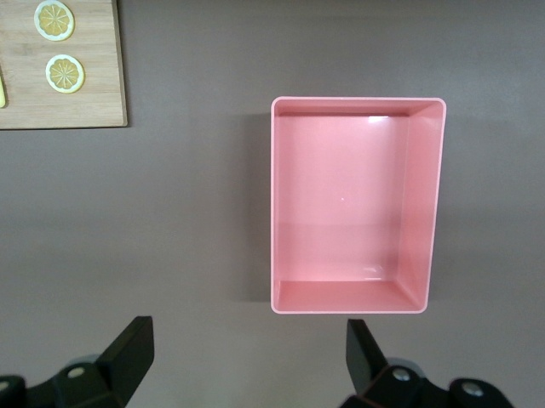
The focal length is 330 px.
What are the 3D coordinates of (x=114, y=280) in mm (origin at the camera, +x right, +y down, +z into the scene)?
(-294, 137, 601)

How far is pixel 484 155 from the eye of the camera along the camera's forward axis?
55.7 centimetres

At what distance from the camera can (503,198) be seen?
1.873 feet

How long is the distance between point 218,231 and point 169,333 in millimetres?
224

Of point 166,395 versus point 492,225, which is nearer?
point 492,225

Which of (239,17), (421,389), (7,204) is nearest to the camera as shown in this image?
(421,389)

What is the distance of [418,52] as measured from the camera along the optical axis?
0.526 meters

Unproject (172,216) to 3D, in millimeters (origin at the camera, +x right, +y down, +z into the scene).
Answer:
(-179, 19, 578)

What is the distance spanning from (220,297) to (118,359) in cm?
50.7

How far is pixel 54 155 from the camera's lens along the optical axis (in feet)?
1.825

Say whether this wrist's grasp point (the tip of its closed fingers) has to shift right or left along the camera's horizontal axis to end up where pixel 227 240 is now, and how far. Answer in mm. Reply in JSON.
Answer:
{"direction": "left", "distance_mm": 73}

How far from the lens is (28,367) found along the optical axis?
2.081ft

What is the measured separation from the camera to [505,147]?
0.554m

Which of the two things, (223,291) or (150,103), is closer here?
(150,103)

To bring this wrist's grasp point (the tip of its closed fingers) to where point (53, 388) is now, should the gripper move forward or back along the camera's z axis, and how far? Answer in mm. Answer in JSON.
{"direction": "back", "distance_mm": 65}

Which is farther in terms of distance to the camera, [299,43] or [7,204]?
[7,204]

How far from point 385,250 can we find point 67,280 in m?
0.581

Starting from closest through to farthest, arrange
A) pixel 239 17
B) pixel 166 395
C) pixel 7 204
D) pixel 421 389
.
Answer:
pixel 421 389, pixel 239 17, pixel 7 204, pixel 166 395

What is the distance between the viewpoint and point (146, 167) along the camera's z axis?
56.1 centimetres

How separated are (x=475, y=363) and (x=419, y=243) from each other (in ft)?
1.042

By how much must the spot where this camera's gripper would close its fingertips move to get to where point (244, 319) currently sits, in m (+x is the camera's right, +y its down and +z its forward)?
(-0.045, 0.154, 0.452)

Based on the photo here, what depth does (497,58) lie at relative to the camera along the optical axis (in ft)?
1.728

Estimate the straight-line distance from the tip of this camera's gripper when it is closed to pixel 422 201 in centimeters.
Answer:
41.9

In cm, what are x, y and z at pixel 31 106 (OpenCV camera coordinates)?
(-39.4, -16.1, 53.0)

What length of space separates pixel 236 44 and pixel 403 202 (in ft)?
1.259

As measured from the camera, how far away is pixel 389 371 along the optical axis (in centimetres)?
10.7

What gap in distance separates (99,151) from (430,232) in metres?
0.547
